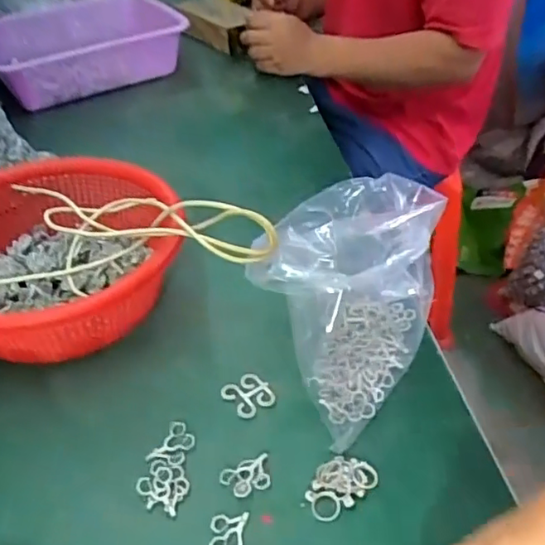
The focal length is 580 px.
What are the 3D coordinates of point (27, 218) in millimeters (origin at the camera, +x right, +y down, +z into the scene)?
(-242, -54, 576)

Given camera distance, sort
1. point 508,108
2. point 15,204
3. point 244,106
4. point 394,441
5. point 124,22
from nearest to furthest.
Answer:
point 394,441, point 15,204, point 244,106, point 124,22, point 508,108

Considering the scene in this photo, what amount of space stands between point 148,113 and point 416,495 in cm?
64.3

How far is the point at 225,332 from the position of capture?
0.516 metres

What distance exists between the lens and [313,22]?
1.114 meters

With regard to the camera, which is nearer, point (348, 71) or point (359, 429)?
point (359, 429)

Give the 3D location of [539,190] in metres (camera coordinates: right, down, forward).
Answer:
(0.697, -0.215, 1.522)

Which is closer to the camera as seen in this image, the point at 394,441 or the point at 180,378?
the point at 394,441

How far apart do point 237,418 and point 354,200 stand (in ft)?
0.668

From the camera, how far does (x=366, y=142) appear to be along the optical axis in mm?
1068

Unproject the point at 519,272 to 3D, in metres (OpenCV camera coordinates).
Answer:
(0.583, 0.001, 1.374)

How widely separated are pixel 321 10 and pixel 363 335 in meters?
0.806

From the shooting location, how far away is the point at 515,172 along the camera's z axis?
1.656 m

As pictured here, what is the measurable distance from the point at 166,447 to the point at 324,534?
0.424 ft

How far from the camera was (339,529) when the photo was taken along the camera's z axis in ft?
1.251

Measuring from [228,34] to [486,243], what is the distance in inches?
37.46

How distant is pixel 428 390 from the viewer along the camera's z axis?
0.470m

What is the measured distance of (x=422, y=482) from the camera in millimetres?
405

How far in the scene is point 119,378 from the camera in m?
0.477

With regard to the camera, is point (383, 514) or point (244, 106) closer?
point (383, 514)

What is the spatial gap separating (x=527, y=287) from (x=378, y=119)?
2.022 ft

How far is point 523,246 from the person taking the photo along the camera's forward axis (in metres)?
1.499

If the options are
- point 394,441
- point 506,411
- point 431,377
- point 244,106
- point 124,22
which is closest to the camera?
point 394,441
